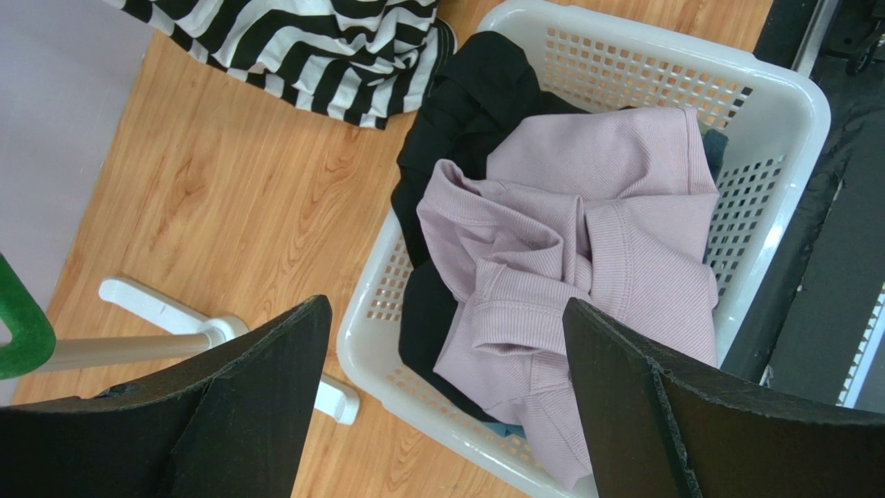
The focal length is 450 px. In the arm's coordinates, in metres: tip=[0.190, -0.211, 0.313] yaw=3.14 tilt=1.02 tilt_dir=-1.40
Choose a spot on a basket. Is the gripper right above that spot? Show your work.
Basket: at (790, 94)
Where the gripper would land: (503, 310)
Gap right in the picture ≈ 0.188 m
Gap up in the picture ≈ 0.150 m
Picture right, in the arm's axes = (cos(yaw), sin(yaw)) = (cos(3.14), sin(3.14)) = (-1.000, 0.002)
Picture up, in the arm's axes = (-sin(yaw), cos(yaw)) = (-0.002, -1.000)
Move = gap right × picture right + gap up × picture up = 0.188 × (-1.000, 0.002) + 0.150 × (-0.002, -1.000) = (-0.188, -0.150) m
Goal = tip + move = (0.190, -0.211) + (-0.188, -0.150) = (0.002, -0.361) m
Distance to move = √((-0.188)² + (-0.150)²) = 0.241 m
Lined up (within 0.02 m)? 0.241 ≥ 0.02, so no
